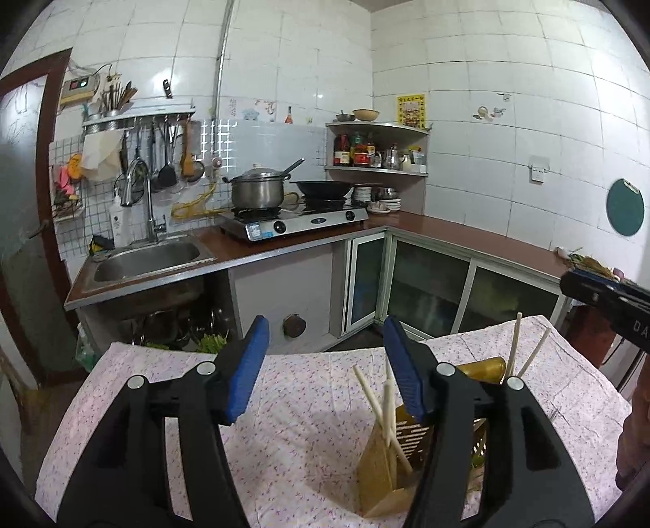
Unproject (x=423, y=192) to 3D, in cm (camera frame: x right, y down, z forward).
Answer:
(75.3, -51.4, 177.3)

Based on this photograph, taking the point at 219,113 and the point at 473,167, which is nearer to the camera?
the point at 219,113

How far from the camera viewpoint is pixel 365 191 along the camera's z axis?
1.843 metres

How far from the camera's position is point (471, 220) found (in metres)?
1.536

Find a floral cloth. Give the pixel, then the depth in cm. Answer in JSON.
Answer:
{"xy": [308, 389], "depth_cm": 35.0}

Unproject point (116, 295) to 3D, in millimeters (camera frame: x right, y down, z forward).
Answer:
(-641, 111, 569)

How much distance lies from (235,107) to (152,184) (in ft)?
2.116

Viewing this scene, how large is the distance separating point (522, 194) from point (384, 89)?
139.4 centimetres

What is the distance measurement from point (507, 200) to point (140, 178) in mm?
2120

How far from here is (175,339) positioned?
1.012m

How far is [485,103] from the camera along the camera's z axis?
119.6 cm

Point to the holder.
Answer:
(381, 467)

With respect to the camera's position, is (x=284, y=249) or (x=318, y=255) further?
(x=318, y=255)

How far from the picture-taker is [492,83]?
109.5 cm

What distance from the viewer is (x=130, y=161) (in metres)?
0.871

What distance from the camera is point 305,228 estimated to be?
1108mm

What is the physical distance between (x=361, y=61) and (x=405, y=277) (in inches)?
72.27

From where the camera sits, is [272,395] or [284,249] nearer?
[272,395]

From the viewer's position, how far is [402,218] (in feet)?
5.438
